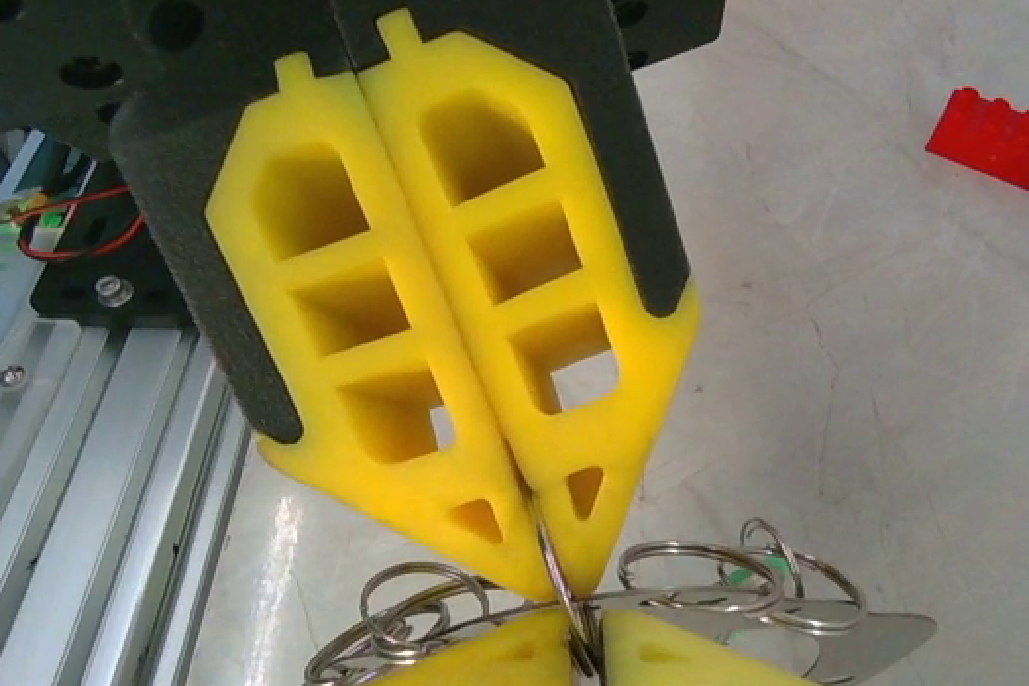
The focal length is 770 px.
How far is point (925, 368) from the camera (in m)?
0.325
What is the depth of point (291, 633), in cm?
25.6
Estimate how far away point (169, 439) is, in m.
0.293
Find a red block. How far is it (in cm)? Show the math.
Position in the image: (1022, 150)
Endpoints: (990, 175), (1014, 111)
Span in the image = √((1014 - 990)² + (175 - 111)²) = 68 px
True span ≈ 3.3 cm
Distance = focal length · true span / span in the image = 770 · 3.3 / 68 = 37.4 cm
